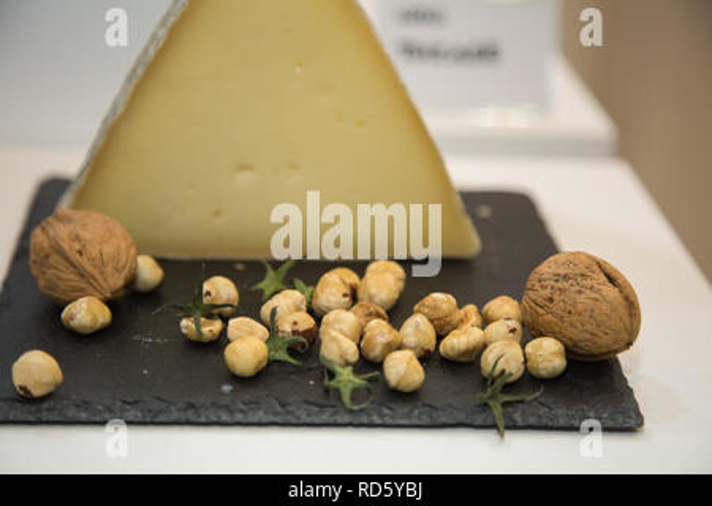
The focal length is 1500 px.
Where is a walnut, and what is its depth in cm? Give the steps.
Location: (583, 305)
Endpoints: (530, 275), (636, 336)
Apparent span = √((636 − 530)² + (336 − 275)²) = 122 px
True span ≈ 4.0 cm
Depth = focal length × true span ÷ apparent span = 1500 × 4.0 ÷ 122 = 49.2 cm
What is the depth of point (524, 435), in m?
0.471
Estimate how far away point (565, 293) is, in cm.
49.3
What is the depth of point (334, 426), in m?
0.472
